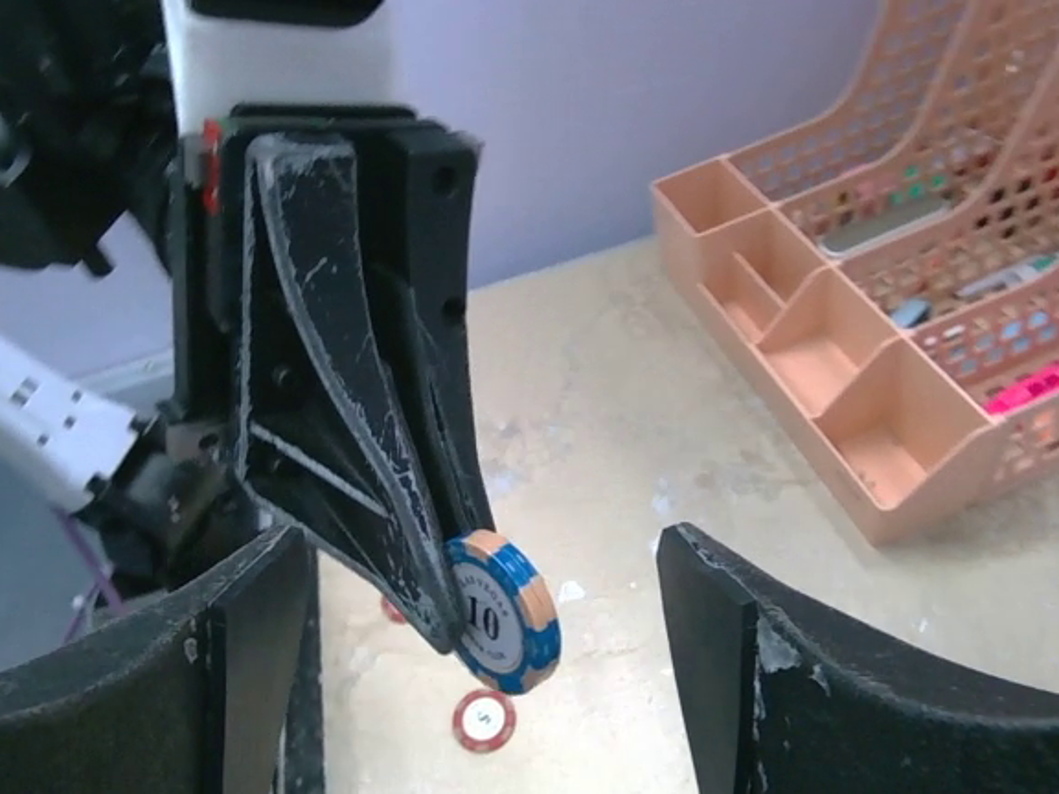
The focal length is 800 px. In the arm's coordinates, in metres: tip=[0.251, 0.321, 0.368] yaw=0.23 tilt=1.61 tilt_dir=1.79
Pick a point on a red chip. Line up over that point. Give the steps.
Red chip: pixel (484, 712)
Spot straight below the gripper: (518, 623)
Error right in the image ≈ -0.082 m
Error up in the image ≈ 0.120 m (as if seen from straight overhead; perspective puts the point's pixel below the landing spot)
Image right, in the arm's axes = (cos(yaw), sin(yaw)) = (cos(0.23), sin(0.23)) = (0.974, 0.228)
Image up, in the arm's axes = (-sin(yaw), cos(yaw)) = (-0.228, 0.974)
Move = error right × image right + error up × image up = -0.082 × (0.974, 0.228) + 0.120 × (-0.228, 0.974) = (-0.107, 0.098) m
Target = tip + move = (0.251, 0.321) + (-0.107, 0.098) = (0.144, 0.419) m
Length of the move = √((-0.107)² + 0.098²) = 0.145 m
Lined up to begin with (within 0.02 m)? 0.145 ≥ 0.02, so no
